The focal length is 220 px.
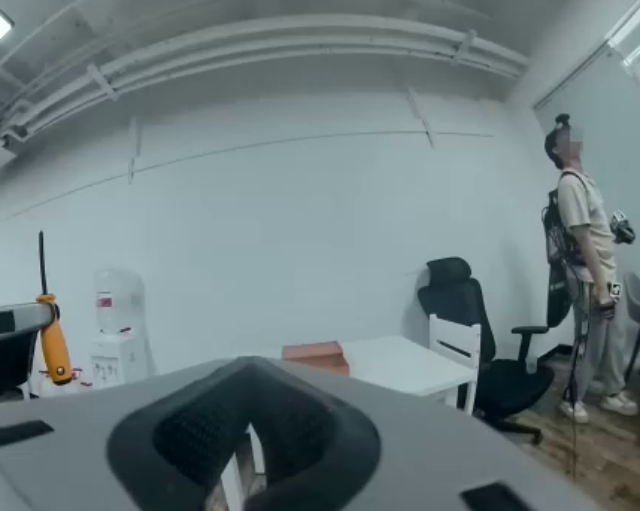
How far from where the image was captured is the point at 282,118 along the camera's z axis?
5.155ft

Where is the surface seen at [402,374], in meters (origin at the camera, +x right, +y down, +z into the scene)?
(0.294, 0.402, 0.740)

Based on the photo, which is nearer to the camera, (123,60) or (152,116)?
(123,60)

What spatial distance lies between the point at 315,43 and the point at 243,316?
79.61 inches

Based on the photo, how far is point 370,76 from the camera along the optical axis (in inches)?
69.02

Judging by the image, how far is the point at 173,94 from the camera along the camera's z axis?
4.804 ft

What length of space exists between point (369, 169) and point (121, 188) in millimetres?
1955

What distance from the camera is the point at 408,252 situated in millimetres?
1574

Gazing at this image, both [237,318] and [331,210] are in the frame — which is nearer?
[237,318]

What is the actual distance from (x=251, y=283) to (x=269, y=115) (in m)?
1.31

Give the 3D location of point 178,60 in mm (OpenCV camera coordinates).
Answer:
(-911, -1412, 1056)

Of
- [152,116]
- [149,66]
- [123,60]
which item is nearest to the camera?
[123,60]

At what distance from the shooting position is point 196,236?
1.36 meters

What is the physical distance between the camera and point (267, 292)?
55.16 inches

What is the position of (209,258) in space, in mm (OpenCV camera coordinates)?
(-723, 25, 1364)

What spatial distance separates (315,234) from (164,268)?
107.3 centimetres

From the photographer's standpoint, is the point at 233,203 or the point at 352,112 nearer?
the point at 233,203

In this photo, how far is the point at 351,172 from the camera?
5.186 ft

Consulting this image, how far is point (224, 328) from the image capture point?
1.33 meters

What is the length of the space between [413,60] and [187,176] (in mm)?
2490

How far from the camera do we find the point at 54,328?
0.12 m

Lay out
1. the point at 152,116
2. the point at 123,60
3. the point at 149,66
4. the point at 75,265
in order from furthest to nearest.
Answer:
the point at 152,116 → the point at 75,265 → the point at 149,66 → the point at 123,60

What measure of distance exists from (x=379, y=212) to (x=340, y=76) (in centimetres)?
128.3
